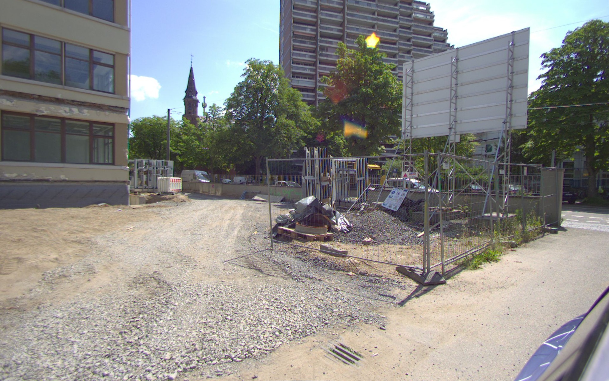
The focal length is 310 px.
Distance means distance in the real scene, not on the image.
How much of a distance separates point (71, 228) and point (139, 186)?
48.4ft

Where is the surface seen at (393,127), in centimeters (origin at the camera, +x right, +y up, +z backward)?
(568, 351, -1920)

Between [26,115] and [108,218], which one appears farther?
[26,115]

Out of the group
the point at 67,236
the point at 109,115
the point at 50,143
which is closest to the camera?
the point at 67,236

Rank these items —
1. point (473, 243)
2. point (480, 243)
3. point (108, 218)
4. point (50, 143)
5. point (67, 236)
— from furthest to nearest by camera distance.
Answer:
1. point (50, 143)
2. point (108, 218)
3. point (67, 236)
4. point (473, 243)
5. point (480, 243)

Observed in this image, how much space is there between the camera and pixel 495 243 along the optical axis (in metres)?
7.12

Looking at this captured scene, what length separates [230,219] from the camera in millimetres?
12020

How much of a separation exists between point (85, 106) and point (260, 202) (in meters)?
11.6

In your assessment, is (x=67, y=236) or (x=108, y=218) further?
(x=108, y=218)

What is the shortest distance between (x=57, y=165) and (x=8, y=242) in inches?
500

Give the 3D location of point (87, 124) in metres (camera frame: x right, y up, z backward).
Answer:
(-13.21, 3.68, -19.49)

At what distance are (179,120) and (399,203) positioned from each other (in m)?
49.4

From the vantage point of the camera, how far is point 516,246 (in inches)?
292

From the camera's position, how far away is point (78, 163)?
18561 mm

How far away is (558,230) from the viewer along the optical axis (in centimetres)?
945

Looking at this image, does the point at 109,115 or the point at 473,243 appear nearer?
the point at 473,243

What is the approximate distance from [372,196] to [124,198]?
50.2 feet

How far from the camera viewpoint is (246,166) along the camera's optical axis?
69400 millimetres

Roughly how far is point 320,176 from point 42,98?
17.1m

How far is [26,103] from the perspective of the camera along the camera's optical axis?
54.8 ft

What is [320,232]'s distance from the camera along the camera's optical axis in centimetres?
740

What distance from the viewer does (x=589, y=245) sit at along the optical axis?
24.4 feet

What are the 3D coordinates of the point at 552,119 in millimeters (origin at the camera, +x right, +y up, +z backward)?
(19864, 5073, -24839)
